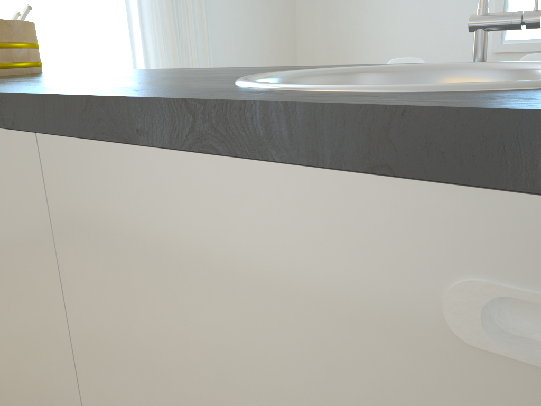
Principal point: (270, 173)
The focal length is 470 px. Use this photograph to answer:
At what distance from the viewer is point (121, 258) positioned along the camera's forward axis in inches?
17.6

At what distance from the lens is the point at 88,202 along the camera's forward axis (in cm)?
46

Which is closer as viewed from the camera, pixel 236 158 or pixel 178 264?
pixel 236 158

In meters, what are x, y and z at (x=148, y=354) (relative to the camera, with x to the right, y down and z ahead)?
(-0.12, 0.18, 0.46)

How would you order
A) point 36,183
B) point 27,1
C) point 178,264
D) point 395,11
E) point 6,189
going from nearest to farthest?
1. point 178,264
2. point 36,183
3. point 6,189
4. point 27,1
5. point 395,11

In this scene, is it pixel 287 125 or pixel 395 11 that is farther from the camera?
pixel 395 11

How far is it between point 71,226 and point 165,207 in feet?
0.52

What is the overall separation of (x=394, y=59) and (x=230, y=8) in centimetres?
147

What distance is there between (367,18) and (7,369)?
13.9ft

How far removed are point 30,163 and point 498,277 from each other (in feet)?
1.54

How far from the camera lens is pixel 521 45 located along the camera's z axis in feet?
11.9

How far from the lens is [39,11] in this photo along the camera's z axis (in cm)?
276

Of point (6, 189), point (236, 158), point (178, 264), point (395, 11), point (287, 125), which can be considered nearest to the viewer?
point (287, 125)

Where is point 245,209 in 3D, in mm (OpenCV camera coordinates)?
(-18, 26, 338)

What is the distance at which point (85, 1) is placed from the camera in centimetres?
299

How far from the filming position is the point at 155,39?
323 cm

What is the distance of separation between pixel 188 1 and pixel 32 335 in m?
3.23

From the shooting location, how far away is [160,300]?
1.40 ft

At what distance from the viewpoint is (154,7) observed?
10.5 feet

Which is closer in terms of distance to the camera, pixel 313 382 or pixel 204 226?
pixel 313 382

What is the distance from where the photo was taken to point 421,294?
0.89ft

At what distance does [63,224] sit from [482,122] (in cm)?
43

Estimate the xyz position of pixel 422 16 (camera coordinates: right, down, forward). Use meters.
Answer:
(1.32, -1.36, 4.05)
